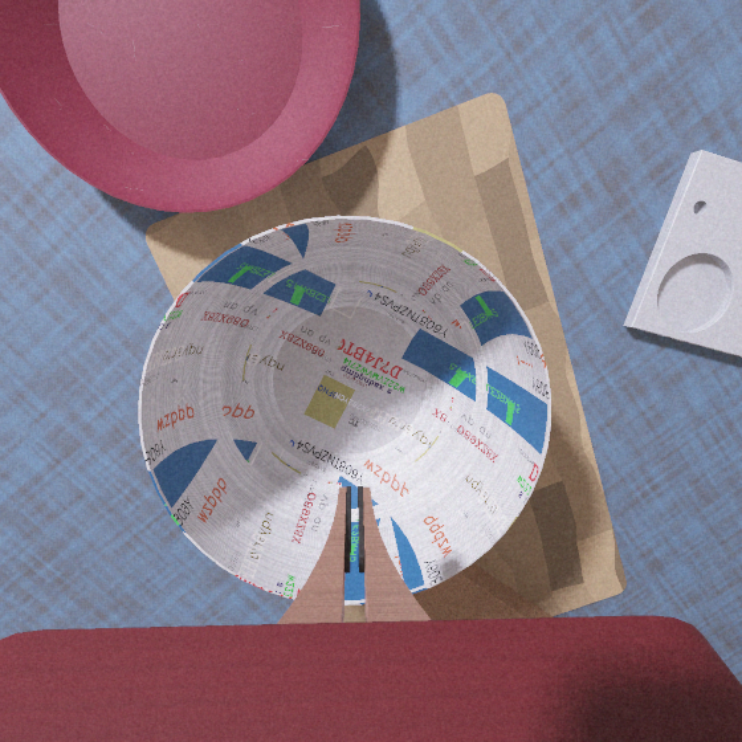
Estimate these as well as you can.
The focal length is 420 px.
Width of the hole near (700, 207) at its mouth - 0.01 m
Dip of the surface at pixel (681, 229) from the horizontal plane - 0°
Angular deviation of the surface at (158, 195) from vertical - 55°
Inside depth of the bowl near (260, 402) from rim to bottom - 0.09 m
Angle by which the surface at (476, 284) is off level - 81°
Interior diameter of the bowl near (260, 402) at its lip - 0.19 m
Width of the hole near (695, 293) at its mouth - 0.05 m
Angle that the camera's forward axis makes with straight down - 14°
